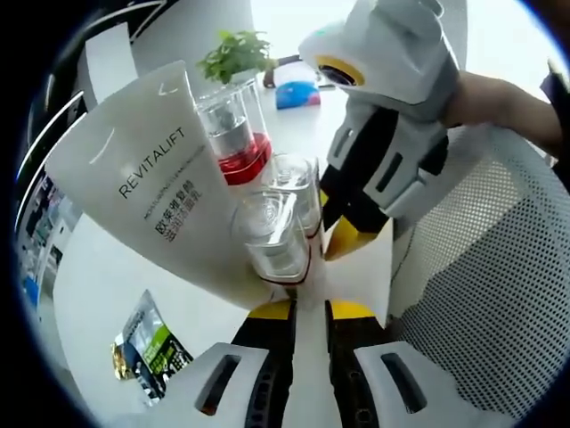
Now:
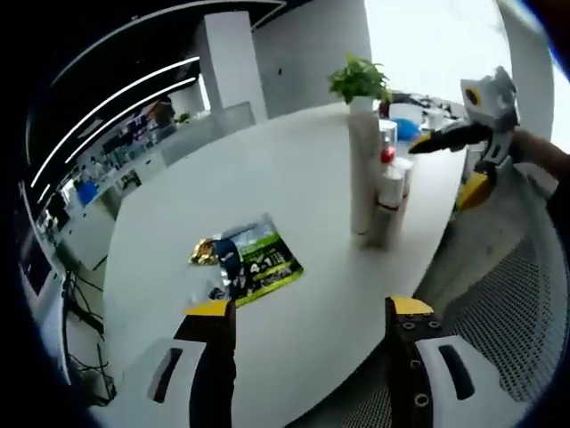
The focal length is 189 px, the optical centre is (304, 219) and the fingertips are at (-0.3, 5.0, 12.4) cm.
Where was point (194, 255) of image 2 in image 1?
[117, 367]
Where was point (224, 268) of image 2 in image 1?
[145, 381]
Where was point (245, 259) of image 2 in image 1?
[153, 370]
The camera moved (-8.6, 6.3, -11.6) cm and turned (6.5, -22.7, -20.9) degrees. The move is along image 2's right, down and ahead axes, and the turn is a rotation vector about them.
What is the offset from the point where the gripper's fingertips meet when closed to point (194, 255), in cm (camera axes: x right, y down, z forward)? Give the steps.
In image 1: (117, 367)
Lens distortion: too large to triangulate
Depth: about 30.3 cm
Right of the camera: about -20.3 cm
Down from the camera: about 6.7 cm
Offset = (right, down, depth) - fingertips = (-20.3, 6.7, 30.3) - (-0.3, 5.0, 12.4) = (-20.0, 1.7, 17.9) cm
Between the fingers? no
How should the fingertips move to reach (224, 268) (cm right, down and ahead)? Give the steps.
In image 1: (145, 381)
Lens distortion: too large to triangulate
Depth: about 27.4 cm
Right of the camera: about -12.6 cm
Down from the camera: about 7.8 cm
Offset = (right, down, depth) - fingertips = (-12.6, 7.8, 27.4) - (-0.3, 5.0, 12.4) = (-12.3, 2.8, 15.0) cm
Between the fingers? no
